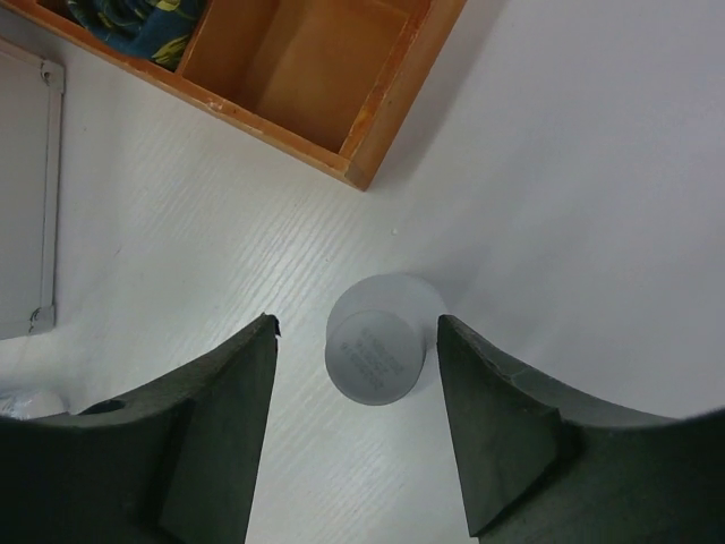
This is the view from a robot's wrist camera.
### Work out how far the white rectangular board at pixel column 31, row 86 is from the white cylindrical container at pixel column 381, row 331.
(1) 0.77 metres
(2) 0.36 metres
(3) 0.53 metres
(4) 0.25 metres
4

